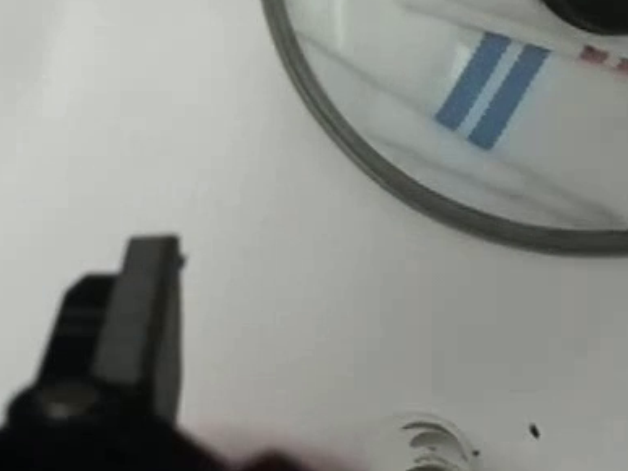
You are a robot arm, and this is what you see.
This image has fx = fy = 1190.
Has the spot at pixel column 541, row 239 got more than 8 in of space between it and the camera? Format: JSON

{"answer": true}

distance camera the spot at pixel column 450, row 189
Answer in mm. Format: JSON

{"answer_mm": 475}

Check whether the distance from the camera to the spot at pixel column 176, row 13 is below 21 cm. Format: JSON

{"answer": false}

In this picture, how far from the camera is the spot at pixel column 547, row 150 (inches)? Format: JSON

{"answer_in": 18.3}

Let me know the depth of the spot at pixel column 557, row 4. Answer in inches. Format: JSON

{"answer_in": 15.5}

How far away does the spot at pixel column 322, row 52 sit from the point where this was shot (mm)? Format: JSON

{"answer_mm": 451}

